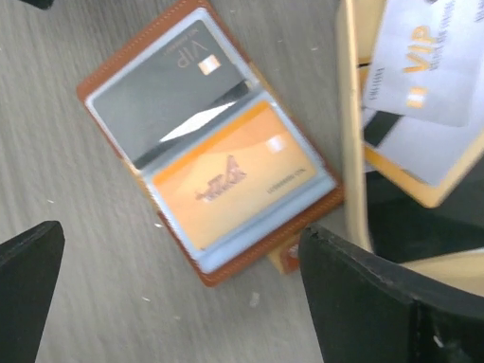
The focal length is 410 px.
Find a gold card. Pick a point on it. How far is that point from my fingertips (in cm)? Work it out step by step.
Where the fingertips would meet: at (177, 232), depth ≈ 14.9 cm
Gold card: at (250, 163), depth ≈ 24.2 cm
Forward = object depth − fingertip depth = 24.2 − 14.9 = 9.3 cm
Right of the fingertips ≈ 4.1 cm
Down from the fingertips ≈ -2.9 cm
Straight-line distance = √(forward² + right² + down²) = √(9.3² + 4.1² + (-2.9)²) = 10.6 cm
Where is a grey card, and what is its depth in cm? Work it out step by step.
Pixel: (169, 89)
Edges: (110, 133), (221, 48)
Apparent size = √((221 − 110)² + (133 − 48)²) = 140 px
Physical size ≈ 8.5 cm
Distance = focal length × physical size / apparent size = 410 × 8.5 / 140 = 24.9 cm
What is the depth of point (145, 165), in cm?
25.3
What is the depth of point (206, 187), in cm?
24.7
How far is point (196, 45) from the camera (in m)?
0.245
